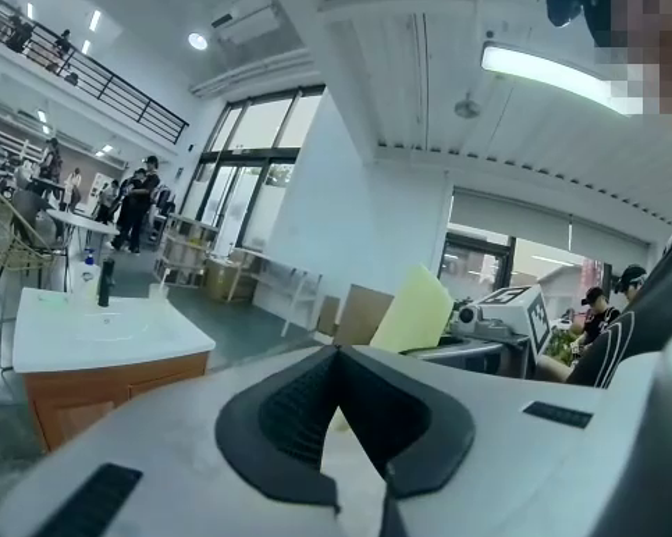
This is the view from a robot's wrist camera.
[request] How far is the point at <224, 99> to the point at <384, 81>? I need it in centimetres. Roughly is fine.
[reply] 586
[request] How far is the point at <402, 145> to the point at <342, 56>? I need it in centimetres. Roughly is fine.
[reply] 150
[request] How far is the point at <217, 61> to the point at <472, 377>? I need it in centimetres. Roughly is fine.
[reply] 748
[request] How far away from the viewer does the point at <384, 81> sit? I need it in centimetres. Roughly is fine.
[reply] 147
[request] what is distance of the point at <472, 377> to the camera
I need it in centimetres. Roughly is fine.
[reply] 7
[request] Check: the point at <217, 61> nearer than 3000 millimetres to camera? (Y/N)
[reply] N.
